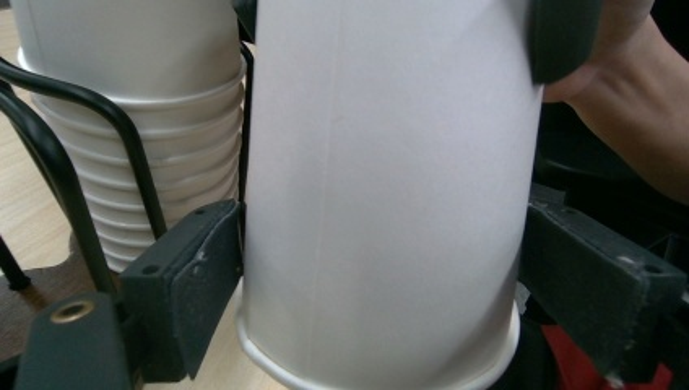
[request] Work out how far point column 384, row 236 is from the camera's viewpoint.
a) 4.2 inches
b) 2.4 inches
c) 1.4 inches
[reply] b
[request] How much depth separates point column 280, row 221 from point column 44, row 57?
a) 2.3 inches
b) 3.5 inches
[reply] a
[request] Next: point column 158, row 324 or point column 161, row 192, which is closer to the camera?
a) point column 158, row 324
b) point column 161, row 192
[reply] a
[request] Find the depth of point column 103, row 205.
a) 11.0 inches
b) 6.6 inches
c) 3.9 inches
[reply] b
[request] How far is point column 343, row 275 from where the picture was taken?
a) 2.5 inches
b) 4.2 inches
[reply] a
[request] Estimate how far point column 280, row 221 lies from point column 44, row 57 in the physical scene.
a) 2.9 inches
b) 1.8 inches
c) 1.1 inches
d) 4.8 inches
[reply] d
